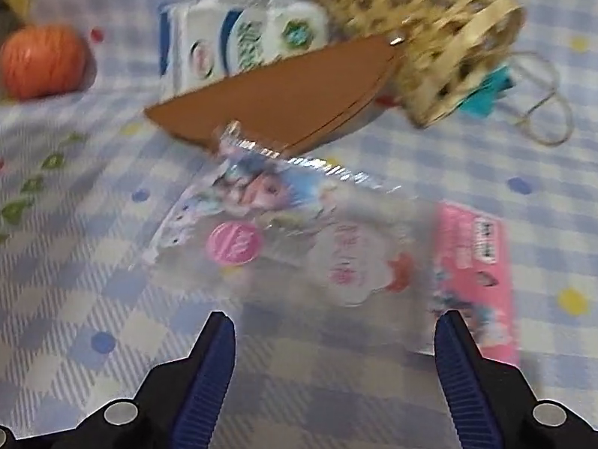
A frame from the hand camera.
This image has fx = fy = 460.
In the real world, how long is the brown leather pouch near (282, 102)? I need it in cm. It's about 11.4 centimeters long.
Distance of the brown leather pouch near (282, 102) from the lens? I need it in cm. About 23.0 centimeters from the camera.
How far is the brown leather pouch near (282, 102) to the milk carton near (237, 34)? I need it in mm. Somewhere around 69 millimeters.
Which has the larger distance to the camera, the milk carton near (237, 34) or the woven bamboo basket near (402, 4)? The milk carton is deeper.
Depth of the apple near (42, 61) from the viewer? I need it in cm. I'd estimate 30.3 centimeters.
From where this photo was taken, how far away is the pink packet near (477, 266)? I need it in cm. Around 19.0 centimeters.
